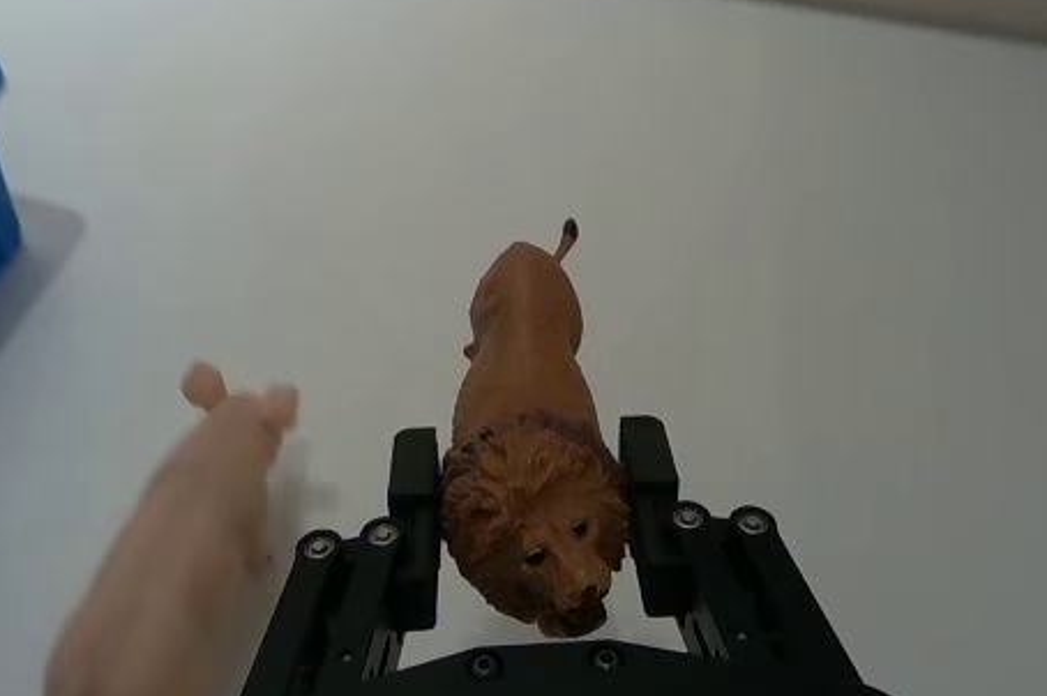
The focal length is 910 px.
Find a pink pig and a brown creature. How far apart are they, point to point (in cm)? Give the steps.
Pink pig: pixel (130, 671), depth ≈ 17.2 cm
Brown creature: pixel (531, 501), depth ≈ 14.6 cm
Gap across the image ≈ 8.6 cm
Depth gap = 17.2 - 14.6 = 2.6 cm
Distance = √(gap across the image² + depth gap²) = √(8.6² + 2.6²) = 9.0 cm
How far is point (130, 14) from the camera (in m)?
0.425
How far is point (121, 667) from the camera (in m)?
0.172
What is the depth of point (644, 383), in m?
0.297
